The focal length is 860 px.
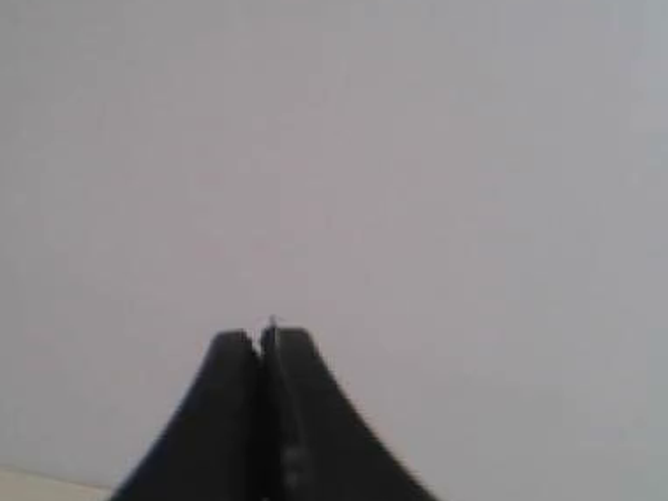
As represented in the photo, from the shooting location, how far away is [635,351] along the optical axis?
697 millimetres

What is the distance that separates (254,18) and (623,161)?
0.930 feet

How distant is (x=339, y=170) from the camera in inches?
24.65

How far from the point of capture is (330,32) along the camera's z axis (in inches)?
23.37

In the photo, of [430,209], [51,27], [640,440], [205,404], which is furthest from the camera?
[640,440]

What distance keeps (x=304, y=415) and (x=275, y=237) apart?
1.790 feet

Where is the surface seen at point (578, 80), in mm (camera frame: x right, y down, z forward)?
(171, -120, 623)

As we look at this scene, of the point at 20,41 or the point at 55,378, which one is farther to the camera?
the point at 55,378

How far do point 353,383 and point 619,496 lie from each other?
0.233 metres

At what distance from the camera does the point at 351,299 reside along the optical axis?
2.161 feet

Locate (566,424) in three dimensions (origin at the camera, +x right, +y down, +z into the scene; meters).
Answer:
(0.177, 0.131, 0.711)

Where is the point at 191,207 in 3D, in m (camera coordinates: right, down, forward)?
(-0.103, -0.031, 0.622)

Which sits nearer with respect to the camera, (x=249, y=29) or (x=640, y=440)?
(x=249, y=29)

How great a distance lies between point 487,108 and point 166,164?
23.2 centimetres

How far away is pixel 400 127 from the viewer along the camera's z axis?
2.038 ft

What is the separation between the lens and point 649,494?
29.10 inches

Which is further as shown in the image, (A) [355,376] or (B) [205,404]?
(A) [355,376]

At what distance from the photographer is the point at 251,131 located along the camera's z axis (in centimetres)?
61.0

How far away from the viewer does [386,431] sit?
2.284 feet

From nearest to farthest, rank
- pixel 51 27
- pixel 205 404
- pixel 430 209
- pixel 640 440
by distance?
1. pixel 205 404
2. pixel 51 27
3. pixel 430 209
4. pixel 640 440

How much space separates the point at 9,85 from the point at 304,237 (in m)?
0.236

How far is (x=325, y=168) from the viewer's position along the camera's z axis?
0.624m

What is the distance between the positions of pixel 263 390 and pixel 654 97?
59.5 centimetres
